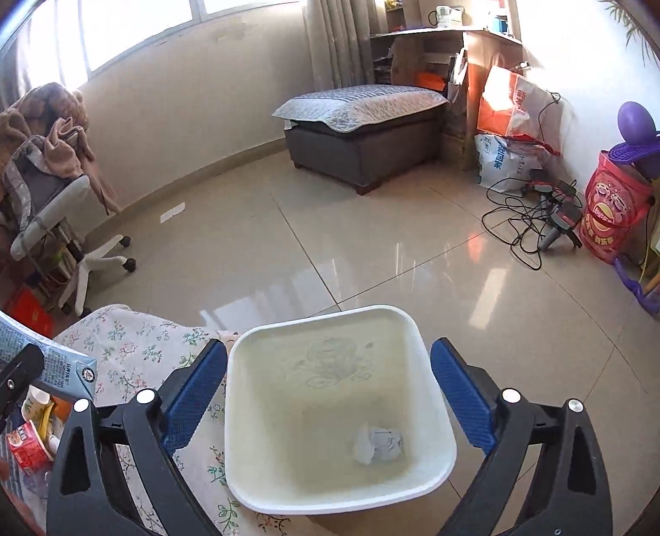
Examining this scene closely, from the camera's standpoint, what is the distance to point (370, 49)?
3.748 feet

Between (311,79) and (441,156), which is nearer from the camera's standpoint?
(441,156)

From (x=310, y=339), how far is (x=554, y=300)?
654 mm

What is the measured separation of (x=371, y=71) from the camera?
4.075ft

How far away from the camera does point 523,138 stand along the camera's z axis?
70.6 cm

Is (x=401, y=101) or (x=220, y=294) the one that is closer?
(x=220, y=294)

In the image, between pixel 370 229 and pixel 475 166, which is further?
pixel 475 166

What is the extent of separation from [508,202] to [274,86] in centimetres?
144.3

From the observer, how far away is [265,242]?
882 mm

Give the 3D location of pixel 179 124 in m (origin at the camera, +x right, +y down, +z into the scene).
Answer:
(-0.913, -0.872, 1.220)

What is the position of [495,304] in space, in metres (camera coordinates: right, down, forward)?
(0.409, 0.089, 0.551)

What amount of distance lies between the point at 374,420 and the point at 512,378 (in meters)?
0.309

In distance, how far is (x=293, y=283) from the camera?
723mm

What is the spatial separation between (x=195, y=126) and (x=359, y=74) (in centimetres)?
102.9

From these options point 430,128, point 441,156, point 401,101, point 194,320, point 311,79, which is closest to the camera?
point 194,320

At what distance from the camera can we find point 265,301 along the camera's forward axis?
2.269ft

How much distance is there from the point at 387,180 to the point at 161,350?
1019 mm

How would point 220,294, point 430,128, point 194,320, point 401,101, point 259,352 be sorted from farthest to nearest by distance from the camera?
point 430,128 → point 401,101 → point 220,294 → point 194,320 → point 259,352

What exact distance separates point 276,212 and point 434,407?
930mm

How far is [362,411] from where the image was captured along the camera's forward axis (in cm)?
40.7

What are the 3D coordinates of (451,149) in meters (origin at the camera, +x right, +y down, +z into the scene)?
(0.578, -0.567, 1.064)

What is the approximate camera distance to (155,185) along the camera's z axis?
4.501 ft

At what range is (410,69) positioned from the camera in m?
1.178
